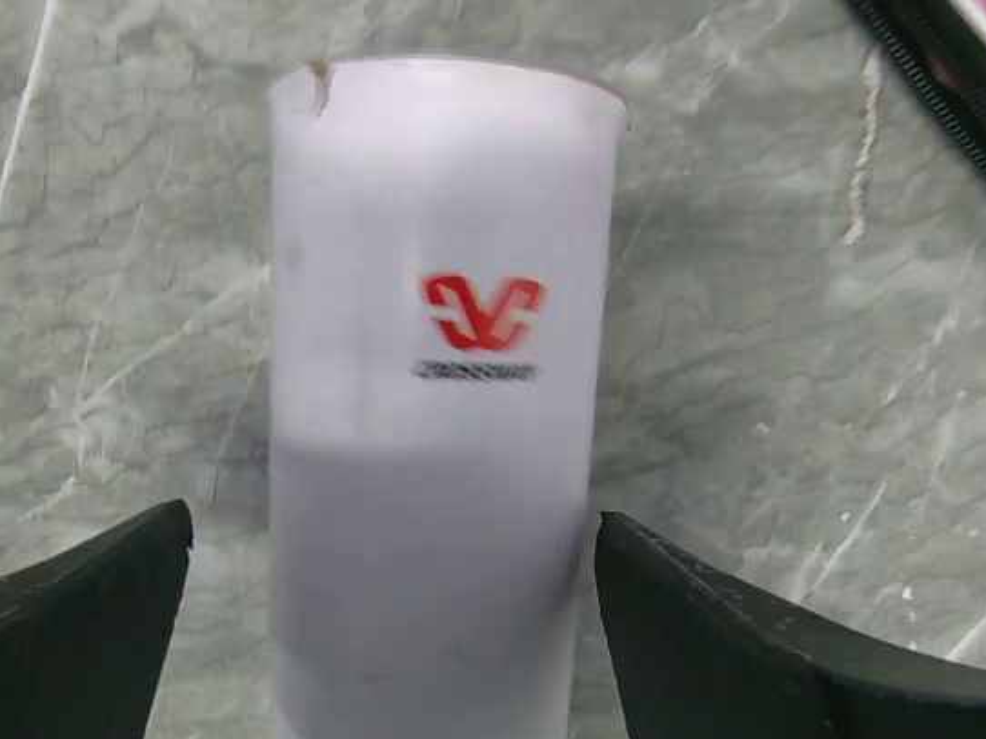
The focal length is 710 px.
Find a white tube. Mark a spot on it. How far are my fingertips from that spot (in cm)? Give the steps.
Where the fingertips would meet: at (391, 526), depth ≈ 14.9 cm
White tube: at (444, 186), depth ≈ 11.1 cm
Forward = object depth − fingertip depth = 11.1 − 14.9 = -3.8 cm
Right of the fingertips ≈ 1.0 cm
Down from the fingertips ≈ -5.7 cm
Straight-line distance = √(forward² + right² + down²) = √((-3.8)² + 1.0² + (-5.7)²) = 6.9 cm
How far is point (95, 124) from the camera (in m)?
0.171
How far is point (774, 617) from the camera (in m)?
0.090
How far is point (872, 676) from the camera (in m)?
0.069
